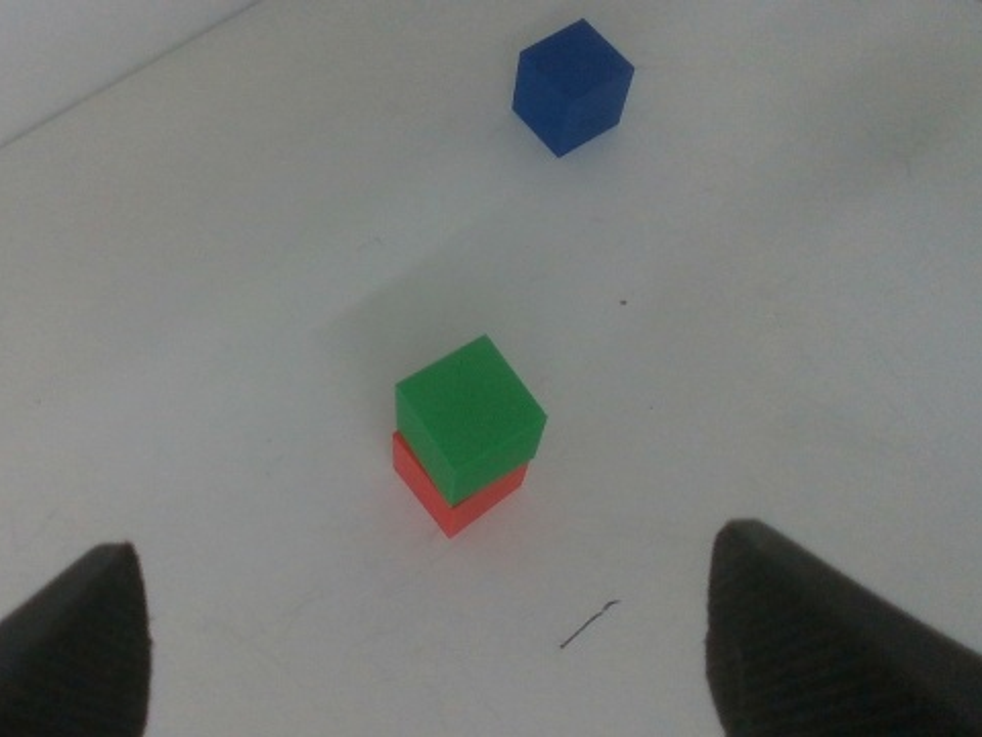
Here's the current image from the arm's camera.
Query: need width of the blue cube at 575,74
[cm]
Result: around 7.1 cm
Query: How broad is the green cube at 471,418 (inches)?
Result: around 2.3 in
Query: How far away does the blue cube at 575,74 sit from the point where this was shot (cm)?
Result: around 56.6 cm
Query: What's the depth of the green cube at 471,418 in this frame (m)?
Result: around 0.400 m
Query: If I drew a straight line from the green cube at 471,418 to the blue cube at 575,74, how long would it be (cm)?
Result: around 27.2 cm
